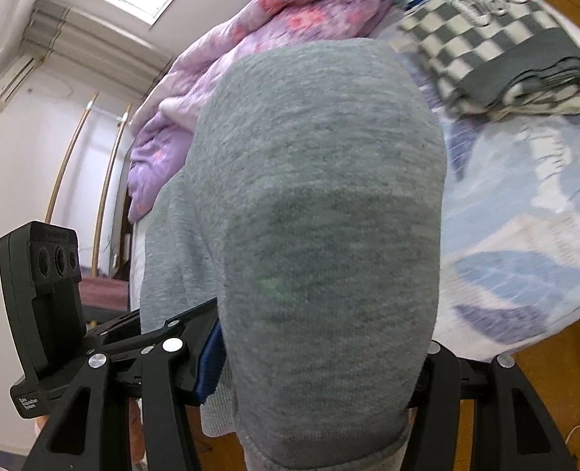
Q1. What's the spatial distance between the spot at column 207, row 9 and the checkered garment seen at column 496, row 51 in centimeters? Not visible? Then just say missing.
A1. 302.5 centimetres

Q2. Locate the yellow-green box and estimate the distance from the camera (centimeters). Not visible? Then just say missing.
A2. missing

